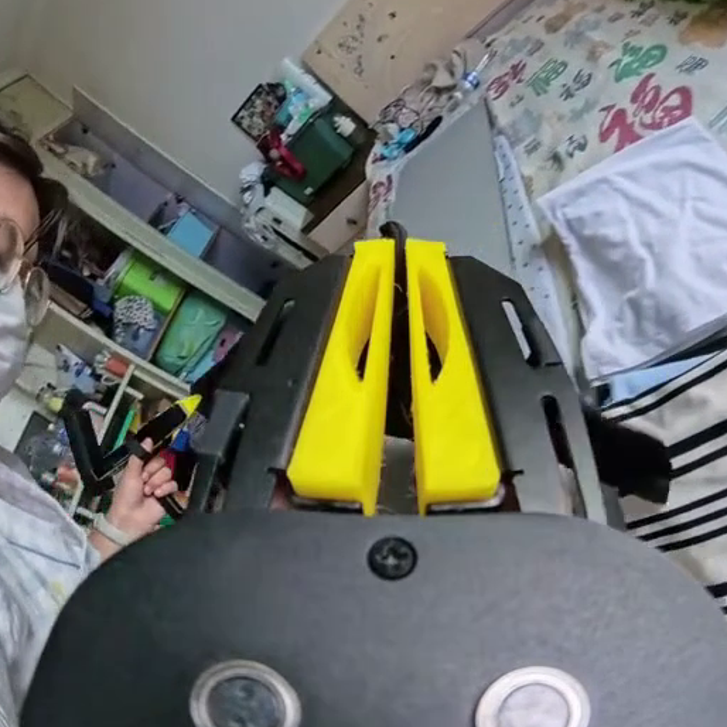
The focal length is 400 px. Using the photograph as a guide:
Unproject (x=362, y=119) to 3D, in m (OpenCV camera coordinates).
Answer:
(-0.027, -1.496, 2.165)

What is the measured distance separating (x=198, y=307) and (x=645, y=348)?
2.850 m

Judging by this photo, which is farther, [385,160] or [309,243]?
[309,243]

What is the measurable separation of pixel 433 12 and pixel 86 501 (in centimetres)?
337.1

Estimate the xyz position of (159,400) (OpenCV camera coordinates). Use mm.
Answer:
(-1372, 306, 2569)

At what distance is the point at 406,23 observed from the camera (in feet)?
5.442

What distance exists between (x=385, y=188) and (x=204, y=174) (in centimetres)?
178.3

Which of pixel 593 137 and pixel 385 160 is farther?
pixel 385 160

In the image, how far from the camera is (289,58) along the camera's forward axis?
1.938 m

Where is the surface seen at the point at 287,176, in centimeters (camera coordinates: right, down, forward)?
(-49.4, -114.0, 227.7)

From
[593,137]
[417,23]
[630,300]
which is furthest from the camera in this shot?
[417,23]

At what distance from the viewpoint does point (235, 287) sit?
292.4 cm

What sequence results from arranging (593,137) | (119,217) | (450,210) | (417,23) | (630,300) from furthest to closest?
(119,217)
(417,23)
(450,210)
(593,137)
(630,300)

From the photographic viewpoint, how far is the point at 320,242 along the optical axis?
7.820 ft

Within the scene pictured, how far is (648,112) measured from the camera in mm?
626

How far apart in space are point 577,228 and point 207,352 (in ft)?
8.764

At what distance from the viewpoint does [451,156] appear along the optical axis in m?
1.301

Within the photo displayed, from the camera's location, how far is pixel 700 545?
1.019 ft

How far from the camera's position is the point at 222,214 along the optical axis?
2.987 meters

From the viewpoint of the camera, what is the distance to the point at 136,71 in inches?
78.92

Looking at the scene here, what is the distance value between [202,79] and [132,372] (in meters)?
1.958

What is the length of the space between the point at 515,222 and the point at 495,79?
2.986 ft

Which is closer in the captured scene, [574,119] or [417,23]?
[574,119]
